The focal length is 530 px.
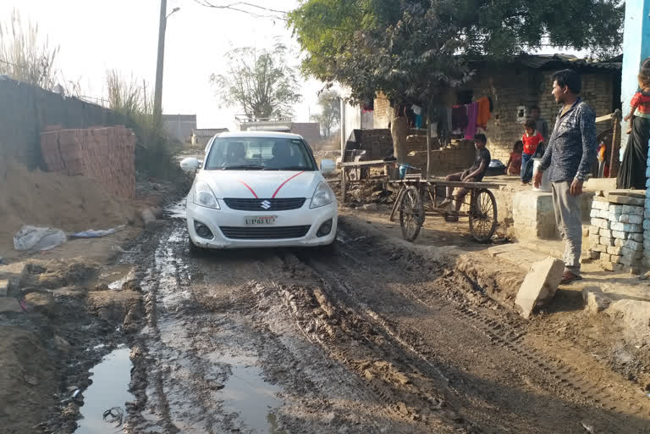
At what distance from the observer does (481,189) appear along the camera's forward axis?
25.9 ft

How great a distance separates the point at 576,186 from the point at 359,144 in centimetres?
1265

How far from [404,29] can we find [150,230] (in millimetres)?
7589

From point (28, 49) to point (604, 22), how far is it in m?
13.6

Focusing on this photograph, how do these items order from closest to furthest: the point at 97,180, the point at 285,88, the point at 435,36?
the point at 97,180 → the point at 435,36 → the point at 285,88

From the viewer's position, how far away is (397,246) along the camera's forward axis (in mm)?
7637

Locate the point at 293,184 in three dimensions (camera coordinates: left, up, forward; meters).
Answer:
(0.42, 0.43, 7.01)

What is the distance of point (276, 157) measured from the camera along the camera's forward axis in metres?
7.86

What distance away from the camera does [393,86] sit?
1308 centimetres

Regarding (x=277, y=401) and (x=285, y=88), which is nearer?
(x=277, y=401)

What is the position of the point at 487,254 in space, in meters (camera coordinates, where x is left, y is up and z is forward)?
(-2.01, -0.47, 6.60)

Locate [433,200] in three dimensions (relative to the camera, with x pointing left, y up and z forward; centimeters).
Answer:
(-173, 26, 849)

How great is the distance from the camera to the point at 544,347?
4.18 metres

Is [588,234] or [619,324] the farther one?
[588,234]

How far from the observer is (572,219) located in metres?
5.01

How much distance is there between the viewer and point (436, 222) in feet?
32.8

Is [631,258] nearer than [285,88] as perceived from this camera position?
Yes

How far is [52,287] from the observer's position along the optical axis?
5.51m

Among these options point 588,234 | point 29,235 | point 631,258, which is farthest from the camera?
point 29,235

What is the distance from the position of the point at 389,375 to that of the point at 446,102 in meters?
14.7

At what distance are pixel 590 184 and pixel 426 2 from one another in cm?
796

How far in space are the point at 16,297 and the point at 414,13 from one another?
1114 centimetres

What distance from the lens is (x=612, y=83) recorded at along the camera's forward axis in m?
14.1
